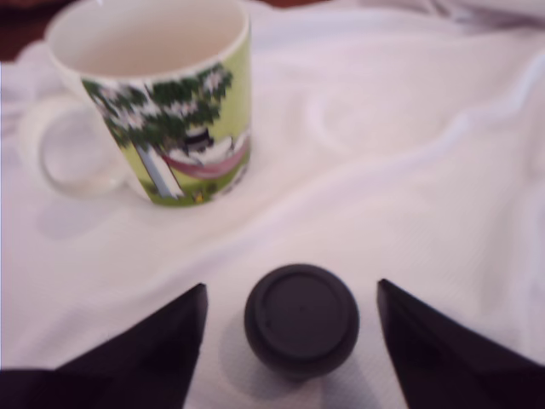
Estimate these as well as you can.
- How far is the surface at (461, 388) to the surface at (284, 27)? Measure in inches. Return JSON.
- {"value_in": 10.7}
- Please tell me the depth of the surface at (66, 79) as seen from the camera. Measure in inches. Return JSON.
- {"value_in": 5.3}
- What's the z-distance of the surface at (256, 206) from the camera? Measure in inches. Return JSON.
- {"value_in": 7.5}
